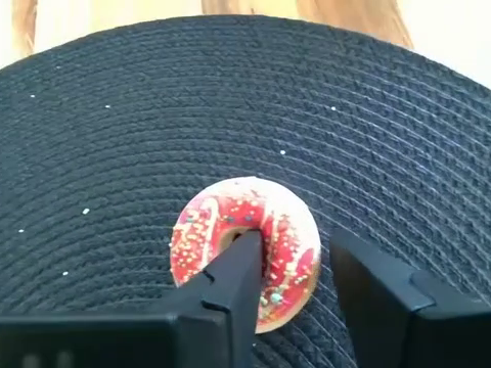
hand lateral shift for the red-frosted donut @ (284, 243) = Left: 0.6 cm
